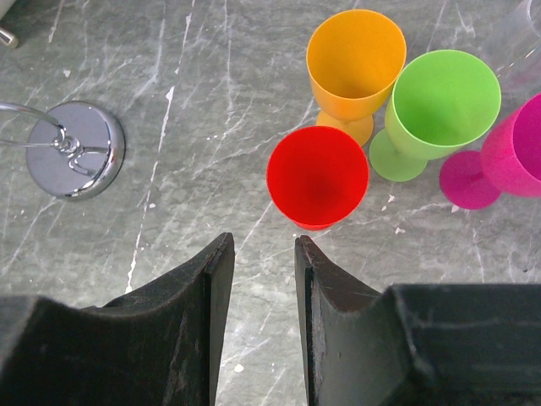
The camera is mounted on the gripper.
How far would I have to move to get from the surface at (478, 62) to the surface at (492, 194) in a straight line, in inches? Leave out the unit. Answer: 7.8
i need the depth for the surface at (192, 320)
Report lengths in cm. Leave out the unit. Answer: 8.4
